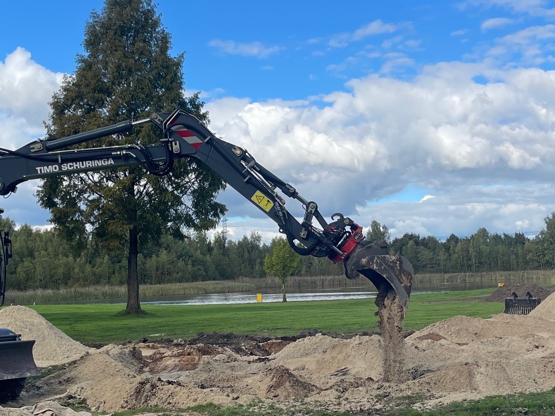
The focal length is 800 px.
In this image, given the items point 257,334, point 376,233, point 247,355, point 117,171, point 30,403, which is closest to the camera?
point 30,403

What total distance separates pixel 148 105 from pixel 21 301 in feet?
85.1

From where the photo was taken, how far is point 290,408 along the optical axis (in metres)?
13.9

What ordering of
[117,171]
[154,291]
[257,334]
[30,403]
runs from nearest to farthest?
[30,403]
[257,334]
[117,171]
[154,291]

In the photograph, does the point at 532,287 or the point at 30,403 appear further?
the point at 532,287

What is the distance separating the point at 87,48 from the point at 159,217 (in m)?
8.81

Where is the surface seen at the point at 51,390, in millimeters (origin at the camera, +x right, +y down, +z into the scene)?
(-4683, 3783, 16483)

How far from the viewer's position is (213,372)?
17.7 m

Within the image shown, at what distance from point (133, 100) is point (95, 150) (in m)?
22.5

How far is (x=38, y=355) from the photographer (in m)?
21.0

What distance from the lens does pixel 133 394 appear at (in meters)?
14.6

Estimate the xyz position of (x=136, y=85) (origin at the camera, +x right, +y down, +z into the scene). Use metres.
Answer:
(-6.46, -5.61, 37.04)

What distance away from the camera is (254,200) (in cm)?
1524

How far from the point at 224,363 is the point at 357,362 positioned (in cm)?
362

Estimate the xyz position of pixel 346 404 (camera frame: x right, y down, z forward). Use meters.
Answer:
(1.23, 3.50, 14.18)

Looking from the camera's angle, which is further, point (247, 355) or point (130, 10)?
point (130, 10)

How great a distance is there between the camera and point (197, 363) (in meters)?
19.9

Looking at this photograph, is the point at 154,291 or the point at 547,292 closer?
the point at 547,292

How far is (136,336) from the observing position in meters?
28.0

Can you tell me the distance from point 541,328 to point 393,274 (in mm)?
10727

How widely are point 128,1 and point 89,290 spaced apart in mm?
33544

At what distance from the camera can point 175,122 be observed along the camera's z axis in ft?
49.5

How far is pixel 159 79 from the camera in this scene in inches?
1491
